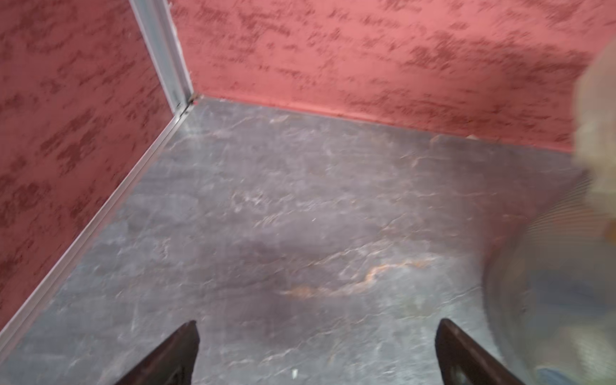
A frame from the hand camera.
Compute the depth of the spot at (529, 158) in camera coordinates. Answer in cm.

40.3 cm

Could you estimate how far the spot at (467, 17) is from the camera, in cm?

32.7 cm

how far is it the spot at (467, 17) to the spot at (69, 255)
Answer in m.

0.596 m

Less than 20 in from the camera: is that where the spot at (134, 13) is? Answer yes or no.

Yes

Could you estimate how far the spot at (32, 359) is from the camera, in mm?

202 mm

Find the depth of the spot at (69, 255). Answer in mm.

306 mm

